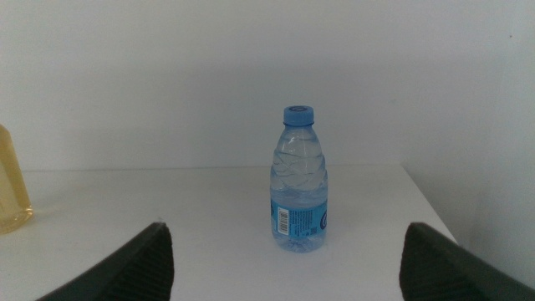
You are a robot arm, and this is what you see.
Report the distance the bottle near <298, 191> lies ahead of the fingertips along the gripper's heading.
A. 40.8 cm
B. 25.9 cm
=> B. 25.9 cm
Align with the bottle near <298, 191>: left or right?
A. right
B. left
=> A. right
